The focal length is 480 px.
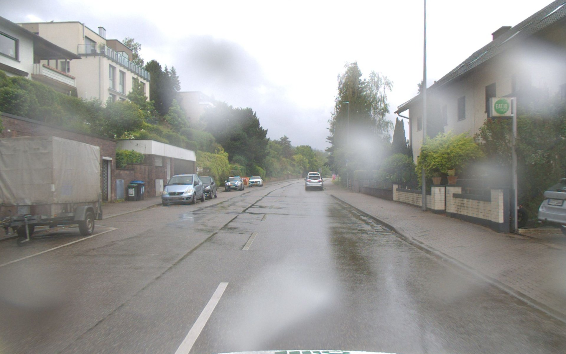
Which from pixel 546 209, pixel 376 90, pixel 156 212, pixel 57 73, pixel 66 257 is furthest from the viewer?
pixel 376 90

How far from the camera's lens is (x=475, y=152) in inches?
679

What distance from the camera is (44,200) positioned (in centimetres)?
1114

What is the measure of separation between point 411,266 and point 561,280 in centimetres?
225

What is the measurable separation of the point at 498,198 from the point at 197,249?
801cm

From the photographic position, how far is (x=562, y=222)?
10.4m

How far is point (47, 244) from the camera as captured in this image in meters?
10.9

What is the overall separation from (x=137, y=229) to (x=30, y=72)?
3139 centimetres

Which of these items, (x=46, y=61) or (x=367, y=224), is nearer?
(x=367, y=224)

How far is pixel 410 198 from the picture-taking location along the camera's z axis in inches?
893

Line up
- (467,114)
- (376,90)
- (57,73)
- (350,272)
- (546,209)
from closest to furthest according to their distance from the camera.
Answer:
1. (350,272)
2. (546,209)
3. (467,114)
4. (57,73)
5. (376,90)

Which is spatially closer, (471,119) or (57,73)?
(471,119)

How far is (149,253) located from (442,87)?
23345 mm

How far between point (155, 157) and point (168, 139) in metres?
7.42

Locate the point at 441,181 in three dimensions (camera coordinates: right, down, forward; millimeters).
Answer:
(6136, 267, 18981)

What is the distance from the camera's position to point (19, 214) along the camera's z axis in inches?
439

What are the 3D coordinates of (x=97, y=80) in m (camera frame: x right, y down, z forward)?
(-20.91, -9.77, 52.45)

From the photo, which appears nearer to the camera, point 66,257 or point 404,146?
point 66,257

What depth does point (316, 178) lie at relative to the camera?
48.6 meters

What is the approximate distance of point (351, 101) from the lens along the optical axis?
61625 mm

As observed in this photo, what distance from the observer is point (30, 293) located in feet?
36.2

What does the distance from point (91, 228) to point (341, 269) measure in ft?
25.2

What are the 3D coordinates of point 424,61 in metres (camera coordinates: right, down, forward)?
(5.50, -4.28, 19.06)
